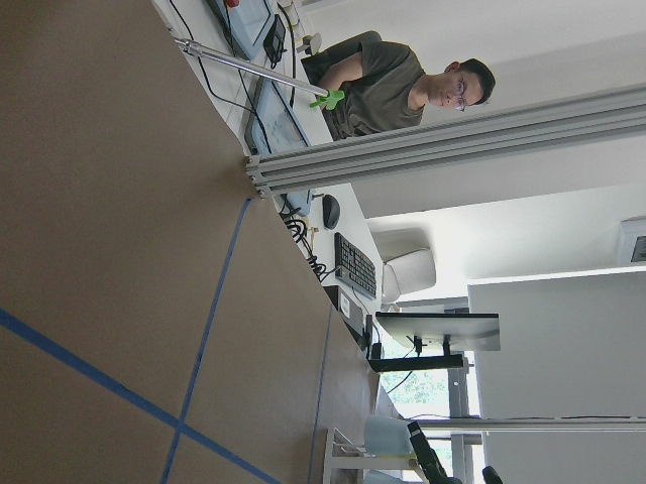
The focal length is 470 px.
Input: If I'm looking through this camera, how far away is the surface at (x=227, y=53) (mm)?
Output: around 930 millimetres
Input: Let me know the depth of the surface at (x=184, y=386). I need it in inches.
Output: around 20.8 inches
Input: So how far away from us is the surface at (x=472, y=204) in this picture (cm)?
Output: around 250.1 centimetres
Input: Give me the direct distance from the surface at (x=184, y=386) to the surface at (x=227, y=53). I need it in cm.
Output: around 67.3 centimetres
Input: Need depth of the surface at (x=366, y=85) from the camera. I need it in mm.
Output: around 1965 millimetres
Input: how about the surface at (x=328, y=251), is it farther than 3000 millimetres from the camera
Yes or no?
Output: no
